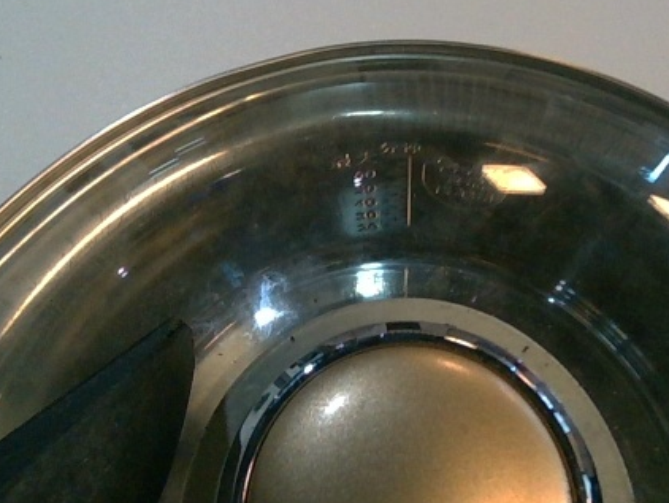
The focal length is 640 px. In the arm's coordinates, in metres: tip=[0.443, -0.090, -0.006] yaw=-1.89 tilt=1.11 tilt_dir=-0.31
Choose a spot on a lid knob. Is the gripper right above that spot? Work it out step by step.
Lid knob: at (411, 473)
Going straight down, the gripper lands at: (449, 346)
Offset right in the picture: about -0.006 m
Offset up in the picture: about -0.021 m
Picture right, in the arm's axes = (cos(yaw), sin(yaw)) = (cos(-1.89), sin(-1.89)) = (-0.314, -0.949)
Picture up, in the arm's axes = (-sin(yaw), cos(yaw)) = (0.949, -0.314)
Move = offset right * picture right + offset up * picture up = -0.006 * (-0.314, -0.949) + (-0.021) * (0.949, -0.314) = (-0.018, 0.012) m
Goal = tip + move = (0.443, -0.090) + (-0.018, 0.012) = (0.425, -0.078) m
Length of the move = sqrt((-0.018)^2 + 0.012^2) = 0.022 m
Lined up (within 0.02 m)? 0.022 >= 0.02, so no
